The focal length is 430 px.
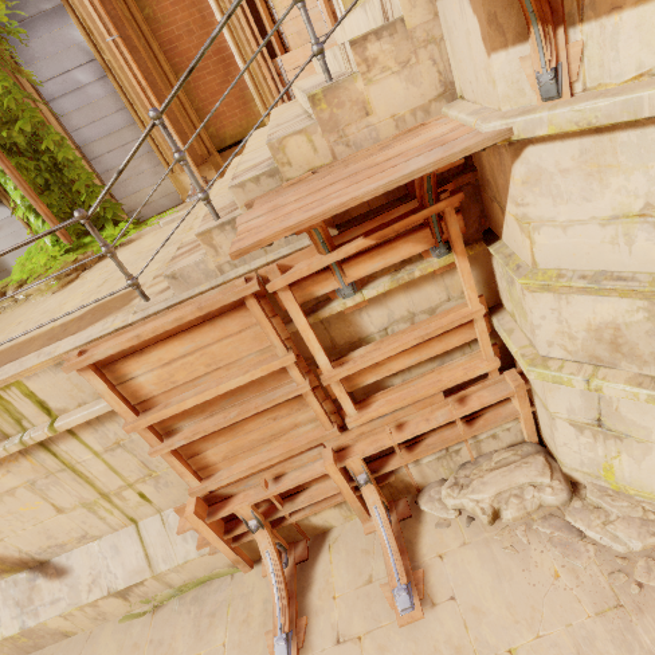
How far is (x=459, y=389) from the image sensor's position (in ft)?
16.9

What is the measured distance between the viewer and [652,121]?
88.2 inches

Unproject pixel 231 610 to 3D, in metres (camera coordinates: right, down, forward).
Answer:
(-1.14, 3.46, 5.45)

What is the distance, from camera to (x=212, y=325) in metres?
4.34

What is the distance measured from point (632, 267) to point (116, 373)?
15.2 ft

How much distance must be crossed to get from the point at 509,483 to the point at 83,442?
4.82 meters

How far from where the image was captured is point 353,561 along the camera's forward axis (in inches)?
206

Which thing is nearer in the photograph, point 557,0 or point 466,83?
point 557,0

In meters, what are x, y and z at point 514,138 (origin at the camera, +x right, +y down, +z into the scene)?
(1.22, -1.22, 2.66)

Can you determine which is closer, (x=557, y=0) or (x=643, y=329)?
(x=557, y=0)

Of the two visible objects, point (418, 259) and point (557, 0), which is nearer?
point (557, 0)

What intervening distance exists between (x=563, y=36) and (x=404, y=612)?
5.11m

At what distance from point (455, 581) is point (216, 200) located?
4932mm

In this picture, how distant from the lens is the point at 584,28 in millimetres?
2200

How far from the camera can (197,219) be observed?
18.7ft

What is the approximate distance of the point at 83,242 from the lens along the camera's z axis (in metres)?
8.51

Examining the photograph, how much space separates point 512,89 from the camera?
2639mm

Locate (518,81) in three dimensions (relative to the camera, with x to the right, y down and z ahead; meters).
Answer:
(1.22, -1.55, 2.58)

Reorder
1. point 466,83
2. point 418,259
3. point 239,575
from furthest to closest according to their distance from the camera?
point 239,575, point 418,259, point 466,83

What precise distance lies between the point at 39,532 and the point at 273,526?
289 centimetres

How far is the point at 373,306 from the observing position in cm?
457

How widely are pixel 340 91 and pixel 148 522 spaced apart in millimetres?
5556

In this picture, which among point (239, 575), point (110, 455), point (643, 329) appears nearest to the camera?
point (643, 329)
